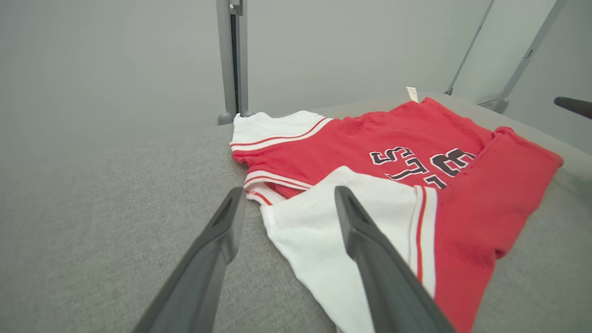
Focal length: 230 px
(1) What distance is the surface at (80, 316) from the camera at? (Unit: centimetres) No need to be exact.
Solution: 12 cm
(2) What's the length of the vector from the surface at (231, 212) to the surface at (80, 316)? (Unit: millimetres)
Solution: 123 mm
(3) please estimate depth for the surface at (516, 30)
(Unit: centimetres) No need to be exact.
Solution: 92 cm
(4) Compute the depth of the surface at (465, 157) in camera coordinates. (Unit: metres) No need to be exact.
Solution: 0.27 m
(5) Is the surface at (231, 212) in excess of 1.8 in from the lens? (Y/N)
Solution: Y
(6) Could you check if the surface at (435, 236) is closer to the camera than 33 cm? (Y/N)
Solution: Y
